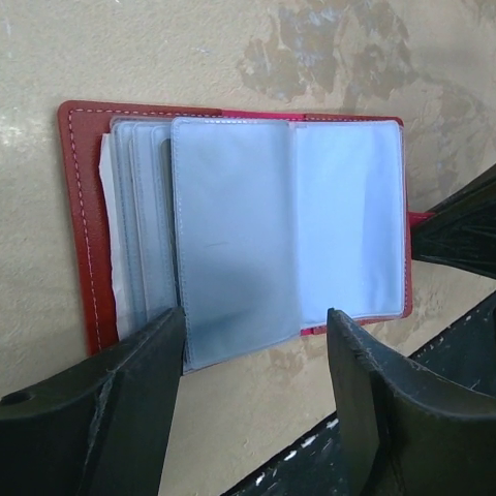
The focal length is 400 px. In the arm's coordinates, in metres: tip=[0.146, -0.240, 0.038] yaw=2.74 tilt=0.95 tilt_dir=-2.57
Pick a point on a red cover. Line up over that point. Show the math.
Red cover: pixel (85, 121)
Where the gripper would land: (228, 308)
Gap right in the picture ≈ -0.050 m
Gap up in the picture ≈ 0.068 m
Picture right, in the arm's axes = (cos(yaw), sin(yaw)) = (cos(2.74), sin(2.74)) = (-0.920, 0.391)
Picture up, in the arm's axes = (-sin(yaw), cos(yaw)) = (-0.391, -0.920)
Move = gap right × picture right + gap up × picture up = -0.050 × (-0.920, 0.391) + 0.068 × (-0.391, -0.920) = (0.019, -0.082) m
Goal = tip + move = (0.146, -0.240) + (0.019, -0.082) = (0.165, -0.322) m
Length of the move = √(0.019² + (-0.082)²) = 0.084 m
Lined up before moving (within 0.02 m)? 0.084 ≥ 0.02, so no
